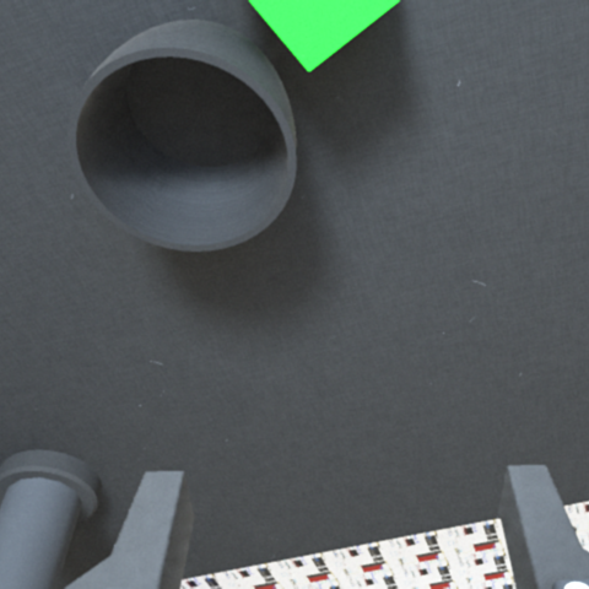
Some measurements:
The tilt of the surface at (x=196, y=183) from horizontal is 77°.
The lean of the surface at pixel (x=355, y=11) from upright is 90°.
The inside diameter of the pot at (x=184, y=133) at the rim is 107 mm.
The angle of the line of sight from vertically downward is 39°.
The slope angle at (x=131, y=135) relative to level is 75°.
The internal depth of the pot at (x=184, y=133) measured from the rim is 71 mm.
